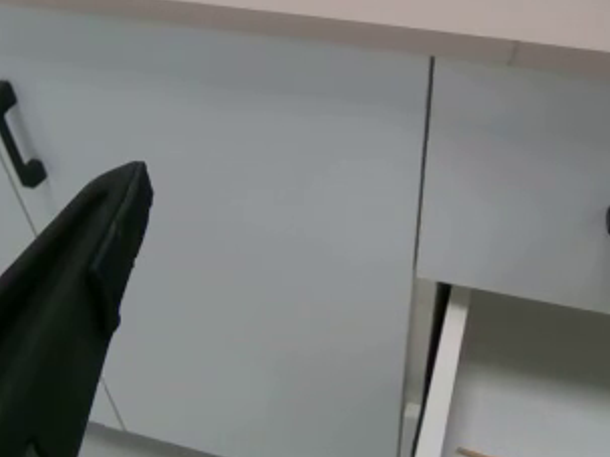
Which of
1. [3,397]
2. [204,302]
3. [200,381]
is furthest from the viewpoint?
[200,381]

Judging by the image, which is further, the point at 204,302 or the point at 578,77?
the point at 204,302

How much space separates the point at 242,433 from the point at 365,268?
0.37 metres

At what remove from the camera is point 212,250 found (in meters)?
0.62

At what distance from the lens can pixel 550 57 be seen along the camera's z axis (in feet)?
1.25

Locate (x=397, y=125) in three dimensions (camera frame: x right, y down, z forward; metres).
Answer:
(0.067, -0.074, 0.467)

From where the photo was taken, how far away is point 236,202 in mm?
571

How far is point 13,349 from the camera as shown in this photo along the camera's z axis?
87 millimetres

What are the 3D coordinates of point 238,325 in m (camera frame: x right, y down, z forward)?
(-0.067, 0.101, 0.690)

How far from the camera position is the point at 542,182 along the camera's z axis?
0.46 m

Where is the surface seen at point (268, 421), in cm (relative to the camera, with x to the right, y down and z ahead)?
(-4.2, 23.6, 80.6)

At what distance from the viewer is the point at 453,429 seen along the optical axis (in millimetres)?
645

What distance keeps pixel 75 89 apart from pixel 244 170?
150 mm

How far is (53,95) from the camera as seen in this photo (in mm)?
556

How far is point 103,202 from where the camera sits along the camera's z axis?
116 mm

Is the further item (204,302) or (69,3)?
(204,302)

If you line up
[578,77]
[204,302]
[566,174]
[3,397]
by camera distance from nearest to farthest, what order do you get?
[3,397] → [578,77] → [566,174] → [204,302]

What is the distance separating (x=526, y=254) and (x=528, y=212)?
4.5 centimetres

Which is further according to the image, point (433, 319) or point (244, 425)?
point (244, 425)

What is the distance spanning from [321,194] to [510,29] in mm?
205

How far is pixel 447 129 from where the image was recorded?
0.46 m

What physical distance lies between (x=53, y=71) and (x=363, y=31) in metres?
0.27

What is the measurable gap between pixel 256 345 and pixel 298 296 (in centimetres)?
10.5
